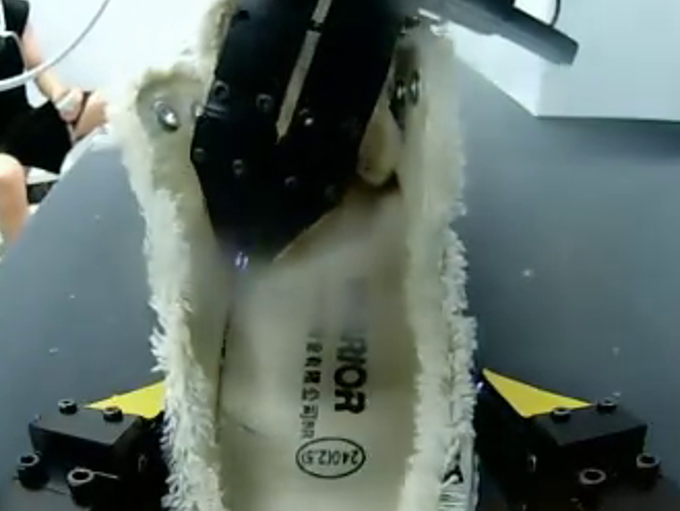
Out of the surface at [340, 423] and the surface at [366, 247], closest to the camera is the surface at [340, 423].
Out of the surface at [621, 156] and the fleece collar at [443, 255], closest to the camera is the fleece collar at [443, 255].
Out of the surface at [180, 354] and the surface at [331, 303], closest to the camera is the surface at [180, 354].
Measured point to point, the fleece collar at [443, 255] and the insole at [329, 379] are 4.2 centimetres apart.
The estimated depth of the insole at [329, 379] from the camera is 10.9 centimetres.
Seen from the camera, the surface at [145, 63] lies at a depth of 10.3 centimetres.
